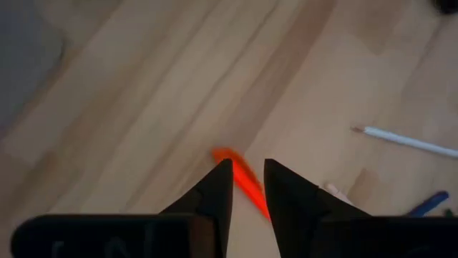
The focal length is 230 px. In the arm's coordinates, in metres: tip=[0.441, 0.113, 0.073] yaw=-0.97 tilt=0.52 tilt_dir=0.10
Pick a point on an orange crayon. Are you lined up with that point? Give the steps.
Orange crayon: pixel (246, 184)
Going straight down, the gripper lands at: (217, 164)
Error right in the image ≈ 0.023 m
Error up in the image ≈ -0.016 m
Image right, in the arm's axes = (cos(yaw), sin(yaw)) = (cos(-0.97), sin(-0.97)) = (0.565, -0.825)
Image up, in the arm's axes = (-sin(yaw), cos(yaw)) = (0.825, 0.565)
Move = error right × image right + error up × image up = 0.023 × (0.565, -0.825) + (-0.016) × (0.825, 0.565) = (0.000, -0.028) m
New position = tip + move = (0.441, 0.113) + (0.000, -0.028) = (0.441, 0.085) m
Length of the move = √(0.000² + (-0.028)²) = 0.028 m
Lined up (within 0.02 m)? 0.028 ≥ 0.02, so no
